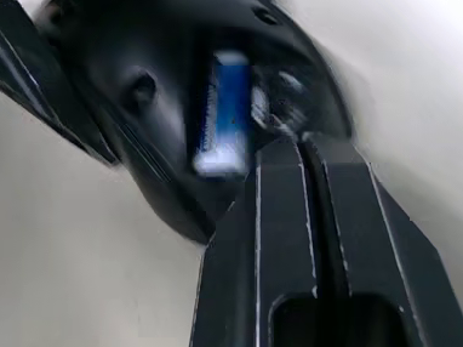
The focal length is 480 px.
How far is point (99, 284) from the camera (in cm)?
10.3
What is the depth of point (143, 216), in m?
0.114
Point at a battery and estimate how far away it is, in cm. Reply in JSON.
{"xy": [224, 115], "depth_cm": 10.8}
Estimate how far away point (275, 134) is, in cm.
10.8
